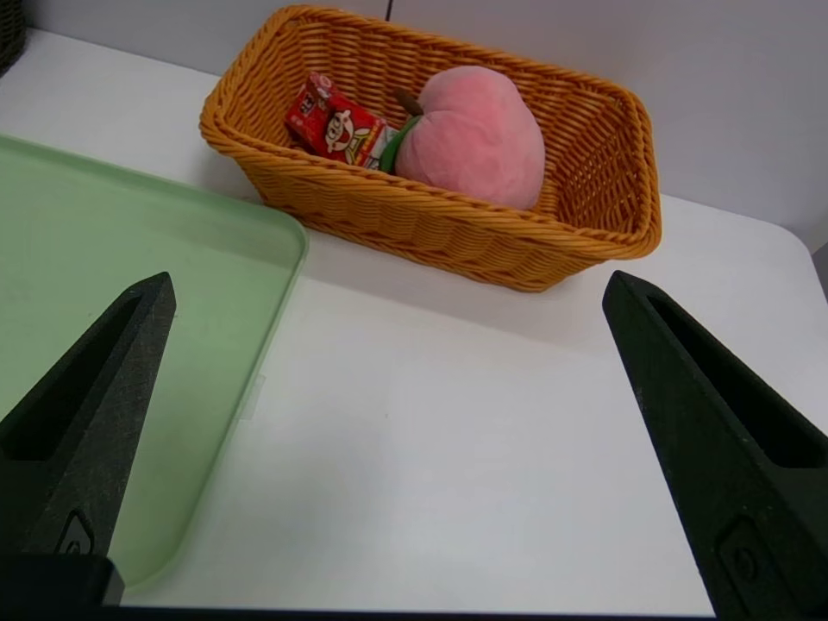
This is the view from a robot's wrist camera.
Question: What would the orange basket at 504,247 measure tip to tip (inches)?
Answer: approx. 11.4 in

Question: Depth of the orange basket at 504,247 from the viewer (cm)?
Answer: approx. 35.4 cm

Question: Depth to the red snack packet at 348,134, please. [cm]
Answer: approx. 40.4 cm

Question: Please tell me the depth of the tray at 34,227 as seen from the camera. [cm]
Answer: approx. 38.5 cm

